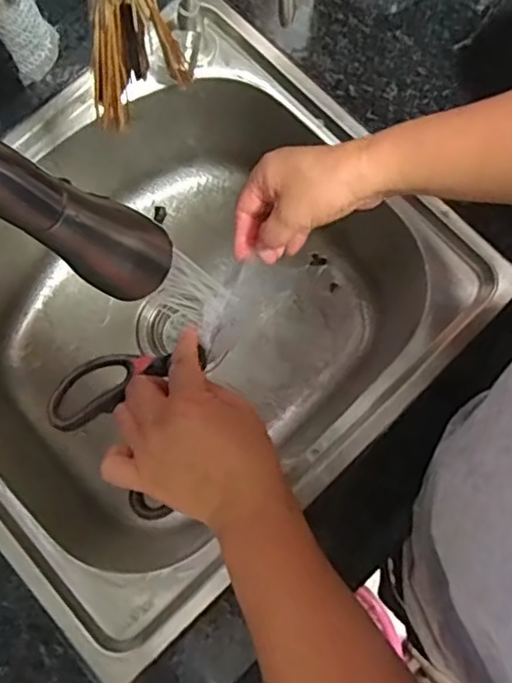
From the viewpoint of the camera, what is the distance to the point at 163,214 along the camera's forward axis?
72.0 centimetres

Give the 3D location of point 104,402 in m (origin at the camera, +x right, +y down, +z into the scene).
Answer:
(-0.115, 0.041, 0.448)

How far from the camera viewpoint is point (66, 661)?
0.468m

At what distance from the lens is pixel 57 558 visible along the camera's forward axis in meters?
0.487

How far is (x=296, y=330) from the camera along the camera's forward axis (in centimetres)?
71.9

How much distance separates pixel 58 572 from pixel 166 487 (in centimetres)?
15.9

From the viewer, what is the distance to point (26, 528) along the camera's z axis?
489 millimetres

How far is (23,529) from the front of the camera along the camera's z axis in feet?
1.600

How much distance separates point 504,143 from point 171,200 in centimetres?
45.1

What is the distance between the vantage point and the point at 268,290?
0.724m

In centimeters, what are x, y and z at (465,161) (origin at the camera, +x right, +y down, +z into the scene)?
(12.1, -10.9, 36.3)

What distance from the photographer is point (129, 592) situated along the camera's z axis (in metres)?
0.489

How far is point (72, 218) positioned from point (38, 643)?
352mm

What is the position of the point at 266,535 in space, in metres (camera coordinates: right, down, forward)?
(0.003, 0.109, 0.364)

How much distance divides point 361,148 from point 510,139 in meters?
0.091

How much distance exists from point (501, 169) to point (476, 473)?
0.559 ft

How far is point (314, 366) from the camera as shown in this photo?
70.7 centimetres

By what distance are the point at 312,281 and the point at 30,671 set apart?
1.534 feet
